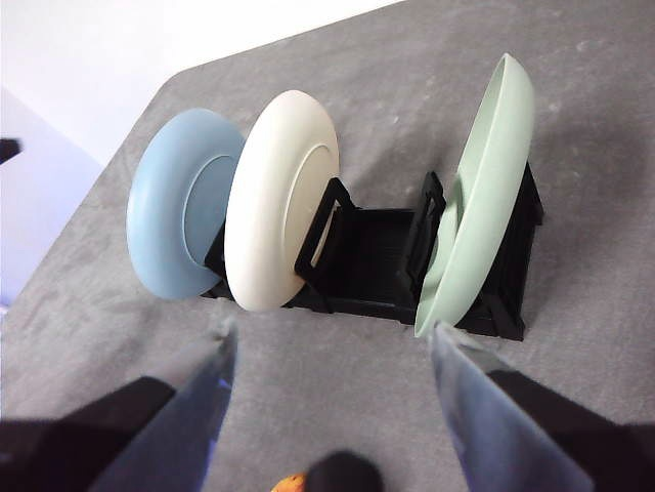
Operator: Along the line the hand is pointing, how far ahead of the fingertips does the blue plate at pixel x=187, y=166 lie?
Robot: 31.4 centimeters
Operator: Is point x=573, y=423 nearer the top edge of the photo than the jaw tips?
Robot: no
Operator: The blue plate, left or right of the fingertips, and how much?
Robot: left by 13.7 centimeters
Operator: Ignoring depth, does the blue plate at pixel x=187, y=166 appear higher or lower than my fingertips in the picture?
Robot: higher
